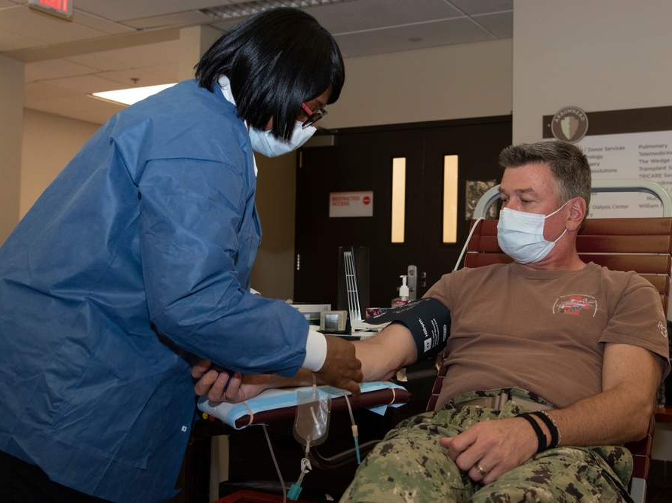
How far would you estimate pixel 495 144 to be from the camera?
17.6 feet

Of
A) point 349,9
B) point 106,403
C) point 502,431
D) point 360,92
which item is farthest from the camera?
point 360,92

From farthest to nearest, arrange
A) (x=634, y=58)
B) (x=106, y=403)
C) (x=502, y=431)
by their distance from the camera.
(x=634, y=58) → (x=502, y=431) → (x=106, y=403)

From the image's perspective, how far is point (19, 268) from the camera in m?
1.16

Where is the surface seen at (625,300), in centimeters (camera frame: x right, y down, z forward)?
(70, 12, 172)

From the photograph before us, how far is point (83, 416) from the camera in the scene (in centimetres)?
114

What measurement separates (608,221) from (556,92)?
6.81 ft

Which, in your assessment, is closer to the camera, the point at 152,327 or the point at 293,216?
the point at 152,327

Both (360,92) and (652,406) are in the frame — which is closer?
(652,406)

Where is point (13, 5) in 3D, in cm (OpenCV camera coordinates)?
(-212, -162, 473)

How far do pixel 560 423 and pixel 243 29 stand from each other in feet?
3.20

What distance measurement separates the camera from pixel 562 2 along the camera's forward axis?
413cm

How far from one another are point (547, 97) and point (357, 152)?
2097 mm

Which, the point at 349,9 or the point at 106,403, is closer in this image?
the point at 106,403

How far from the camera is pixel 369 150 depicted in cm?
591

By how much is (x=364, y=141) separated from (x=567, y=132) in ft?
7.05

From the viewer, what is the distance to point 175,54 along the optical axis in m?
5.88

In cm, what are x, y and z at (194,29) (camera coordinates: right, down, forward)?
(-103, -162, 524)

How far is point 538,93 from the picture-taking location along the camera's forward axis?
13.7ft

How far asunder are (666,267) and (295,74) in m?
1.42

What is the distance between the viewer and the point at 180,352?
1.24 meters

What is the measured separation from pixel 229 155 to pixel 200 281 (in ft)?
0.71

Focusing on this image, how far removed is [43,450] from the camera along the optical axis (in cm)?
112
